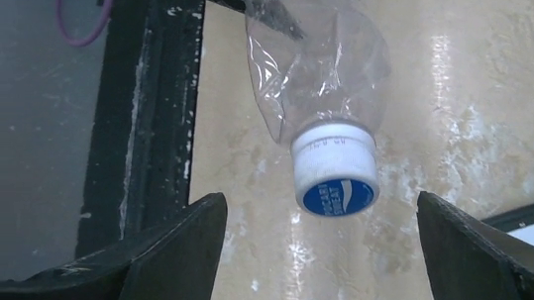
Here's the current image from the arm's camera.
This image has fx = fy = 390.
Operator: Suppose the gripper picks items starting from the bottom of the frame and working up. Which of the bottle seen at [318, 52] or the white cap seen at [333, 153] does it pick first?
Robot: the white cap
Operator: If the image is revealed gradually from the bottom up, which of the bottle seen at [318, 52] or the white cap seen at [333, 153] appears last?
Robot: the bottle
